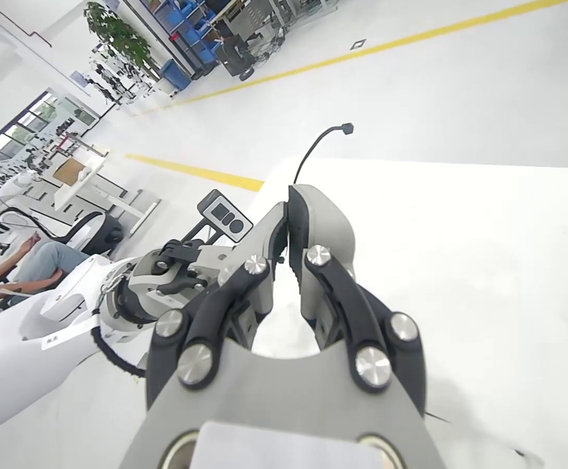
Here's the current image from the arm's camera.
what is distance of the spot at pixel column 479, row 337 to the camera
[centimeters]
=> about 25.6 centimeters
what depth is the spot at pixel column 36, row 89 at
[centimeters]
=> about 449.9 centimeters
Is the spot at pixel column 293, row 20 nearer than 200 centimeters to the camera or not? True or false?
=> false
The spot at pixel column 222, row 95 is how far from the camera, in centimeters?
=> about 318.1 centimeters
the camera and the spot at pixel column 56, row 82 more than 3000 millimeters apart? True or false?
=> true
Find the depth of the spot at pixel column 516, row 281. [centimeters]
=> about 25.4 centimeters
